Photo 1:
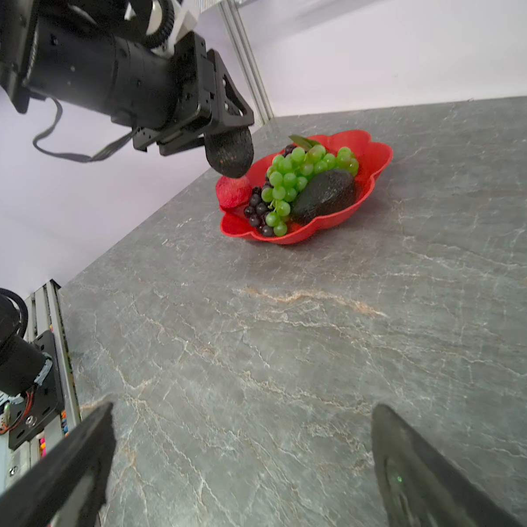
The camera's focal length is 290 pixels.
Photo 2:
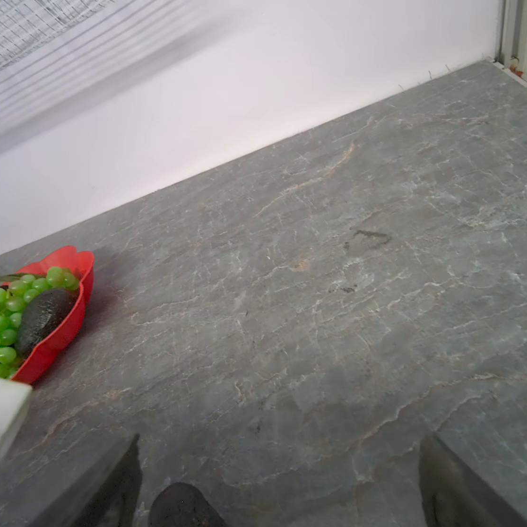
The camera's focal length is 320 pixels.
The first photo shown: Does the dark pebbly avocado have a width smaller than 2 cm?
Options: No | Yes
No
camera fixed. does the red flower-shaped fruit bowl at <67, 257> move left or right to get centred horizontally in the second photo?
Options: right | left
right
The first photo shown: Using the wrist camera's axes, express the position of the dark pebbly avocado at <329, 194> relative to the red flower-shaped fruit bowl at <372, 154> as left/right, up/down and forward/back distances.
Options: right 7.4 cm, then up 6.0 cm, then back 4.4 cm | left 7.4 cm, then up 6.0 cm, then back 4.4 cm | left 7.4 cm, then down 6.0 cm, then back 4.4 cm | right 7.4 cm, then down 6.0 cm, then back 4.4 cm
left 7.4 cm, then down 6.0 cm, then back 4.4 cm
